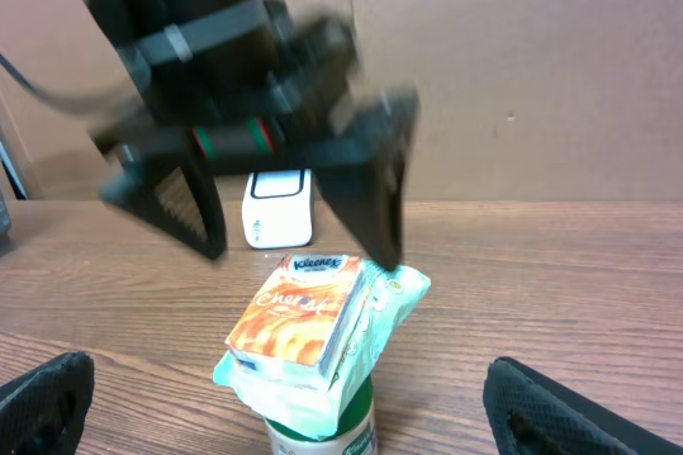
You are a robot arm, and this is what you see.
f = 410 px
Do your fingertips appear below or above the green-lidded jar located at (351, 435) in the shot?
Above.
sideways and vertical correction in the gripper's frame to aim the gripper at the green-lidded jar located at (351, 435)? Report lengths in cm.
Right: 3.2 cm and down: 11.8 cm.
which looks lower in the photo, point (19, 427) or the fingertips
Point (19, 427).
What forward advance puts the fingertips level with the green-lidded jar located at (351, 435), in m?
About 0.078 m.
